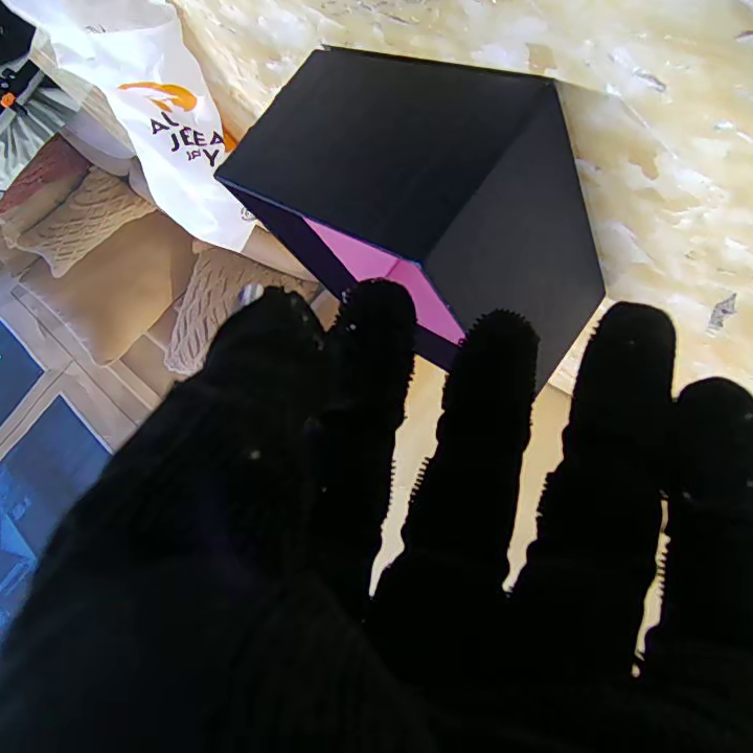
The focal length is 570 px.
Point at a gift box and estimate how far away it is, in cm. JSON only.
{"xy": [402, 168], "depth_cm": 19.6}
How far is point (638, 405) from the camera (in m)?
0.11
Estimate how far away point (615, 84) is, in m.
0.17
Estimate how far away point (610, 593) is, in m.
0.10
